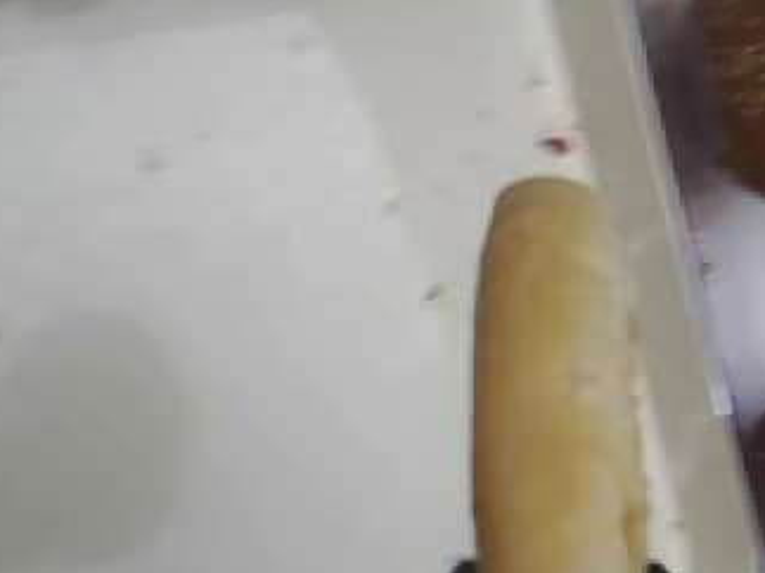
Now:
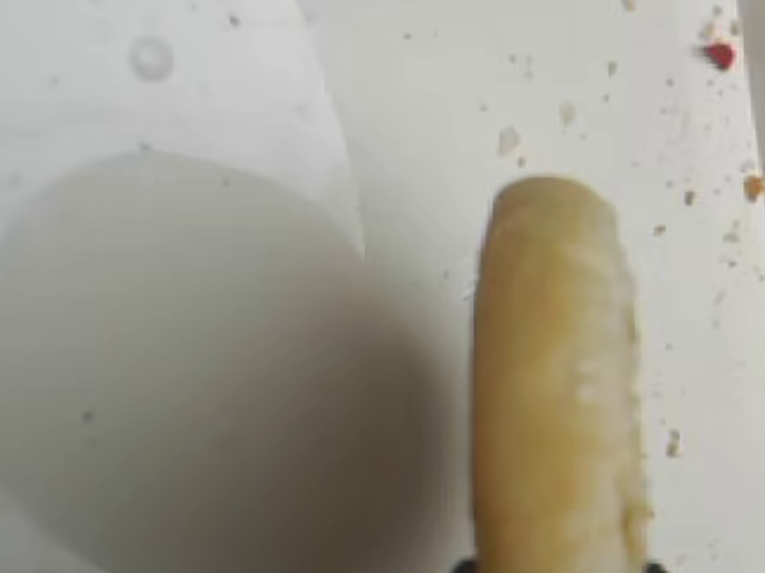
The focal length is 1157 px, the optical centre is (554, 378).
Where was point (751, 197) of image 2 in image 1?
hidden
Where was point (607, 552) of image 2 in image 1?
moved
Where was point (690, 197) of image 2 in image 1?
hidden
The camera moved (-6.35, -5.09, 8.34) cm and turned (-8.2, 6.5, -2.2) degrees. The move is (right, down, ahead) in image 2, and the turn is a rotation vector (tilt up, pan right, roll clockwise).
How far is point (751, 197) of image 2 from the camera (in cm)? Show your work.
In image 1: hidden, so can't triangulate
Depth by eye ≈ 24.0 cm
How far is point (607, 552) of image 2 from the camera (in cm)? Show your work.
In image 1: it moved, so can't triangulate
Depth by eye ≈ 9.5 cm
